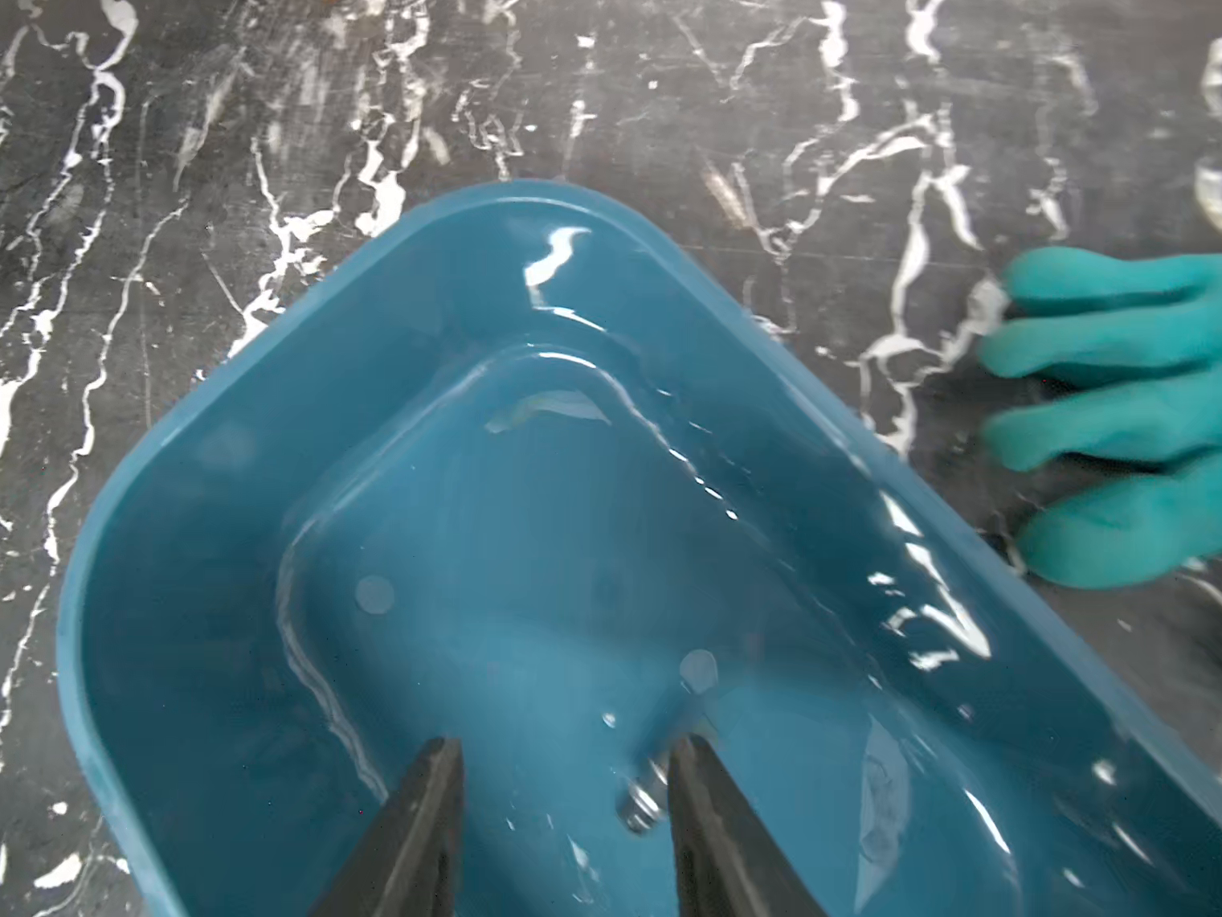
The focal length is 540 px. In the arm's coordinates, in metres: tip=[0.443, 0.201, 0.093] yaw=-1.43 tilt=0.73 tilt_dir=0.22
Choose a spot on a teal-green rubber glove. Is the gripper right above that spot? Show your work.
Teal-green rubber glove: pixel (1169, 419)
Spot straight below the gripper: (586, 698)
Gap right in the image: about 0.167 m
Gap up in the image: about 0.075 m
Image right, in the arm's axes = (cos(yaw), sin(yaw)) = (cos(-1.43), sin(-1.43)) = (0.140, -0.990)
Image up, in the arm's axes = (-sin(yaw), cos(yaw)) = (0.990, 0.140)
Move = gap right * image right + gap up * image up = 0.167 * (0.140, -0.990) + 0.075 * (0.990, 0.140) = (0.098, -0.155) m
Goal = tip + move = (0.443, 0.201) + (0.098, -0.155) = (0.541, 0.046) m
Length of the move = sqrt(0.098^2 + (-0.155)^2) = 0.183 m
Lined up (within 0.02 m)? 0.183 >= 0.02, so no
